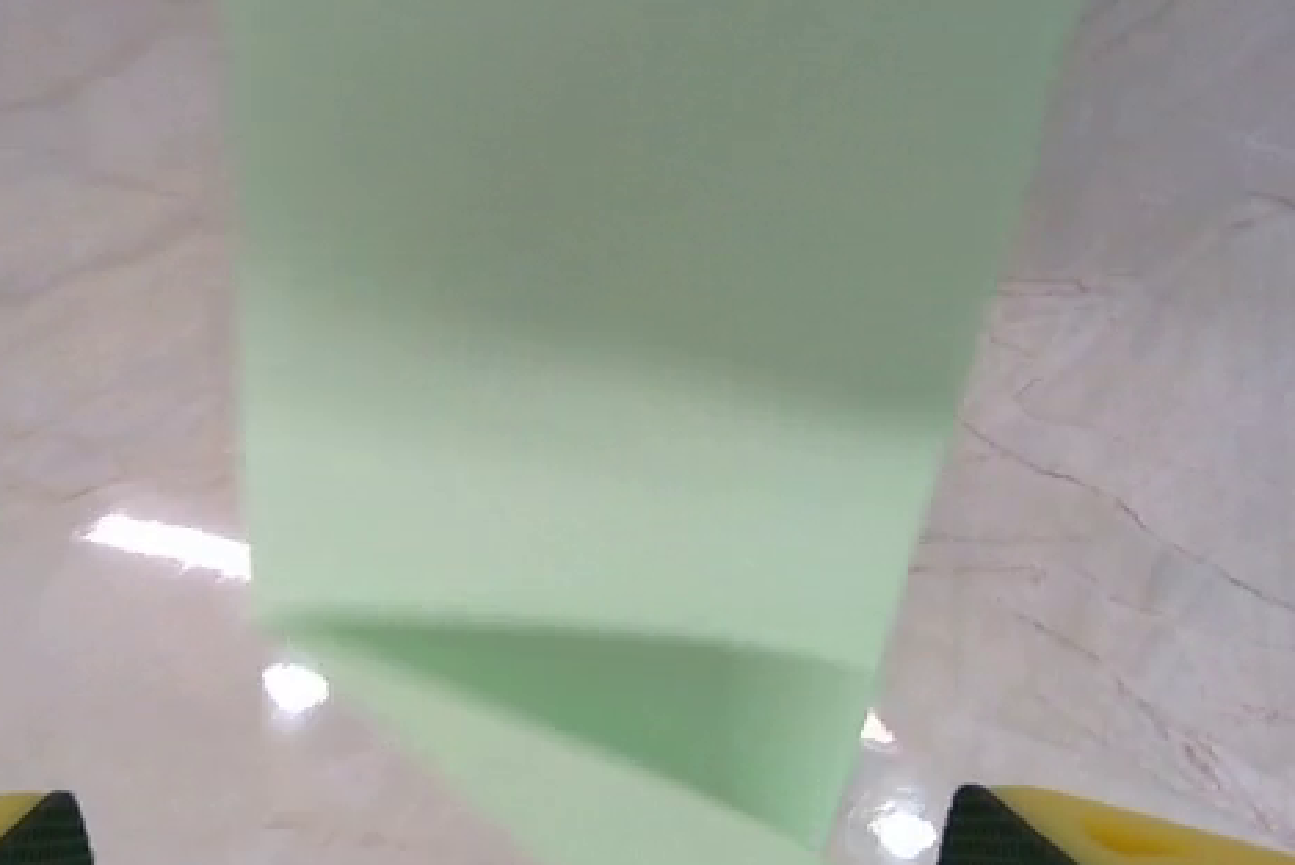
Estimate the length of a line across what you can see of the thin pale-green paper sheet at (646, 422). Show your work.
Physical size ≈ 11.7 cm
Endpoints: (243, 305), (922, 502)
Size in the image = √((922 − 243)² + (502 − 305)²) = 707 px
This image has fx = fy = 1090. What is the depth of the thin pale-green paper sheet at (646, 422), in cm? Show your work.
Depth = focal length × physical size / size in the image = 1090 × 11.7 / 707 = 18.0 cm
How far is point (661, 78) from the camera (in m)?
0.166
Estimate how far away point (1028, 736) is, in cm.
18.7
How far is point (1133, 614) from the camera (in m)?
0.180
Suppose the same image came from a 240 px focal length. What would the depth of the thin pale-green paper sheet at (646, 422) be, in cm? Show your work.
Depth = focal length × physical size / size in the image = 240 × 11.7 / 707 = 4.0 cm
